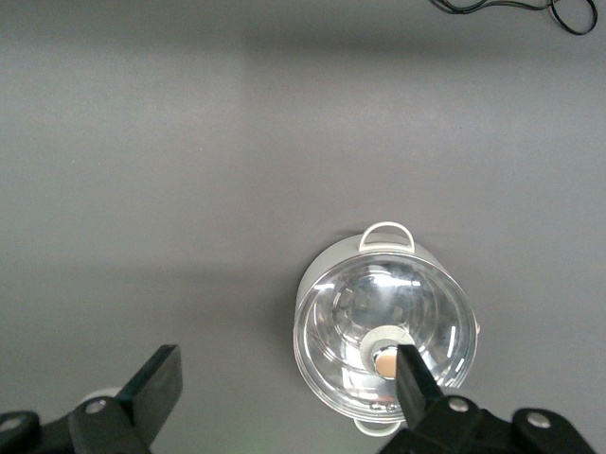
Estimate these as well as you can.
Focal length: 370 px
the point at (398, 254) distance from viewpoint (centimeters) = 46.3
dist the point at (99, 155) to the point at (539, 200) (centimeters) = 70.5
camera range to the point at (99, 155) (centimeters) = 58.7
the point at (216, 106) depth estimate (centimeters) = 56.8
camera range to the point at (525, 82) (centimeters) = 54.6
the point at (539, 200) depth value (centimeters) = 57.3
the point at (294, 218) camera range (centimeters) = 59.3
